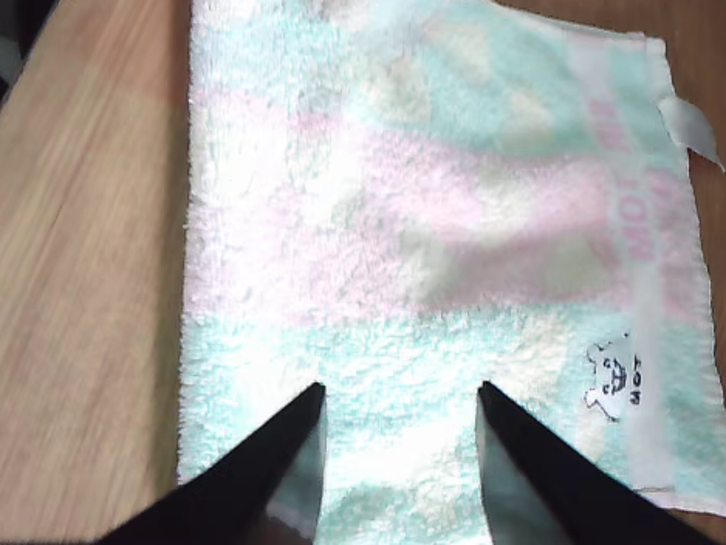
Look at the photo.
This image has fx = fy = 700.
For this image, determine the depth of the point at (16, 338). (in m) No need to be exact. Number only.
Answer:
0.20
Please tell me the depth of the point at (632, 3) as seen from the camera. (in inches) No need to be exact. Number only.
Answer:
15
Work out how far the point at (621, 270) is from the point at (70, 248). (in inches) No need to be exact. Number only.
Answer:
9
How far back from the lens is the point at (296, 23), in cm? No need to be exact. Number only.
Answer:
26
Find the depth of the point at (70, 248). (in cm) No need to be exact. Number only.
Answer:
21
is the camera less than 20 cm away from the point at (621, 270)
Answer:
no
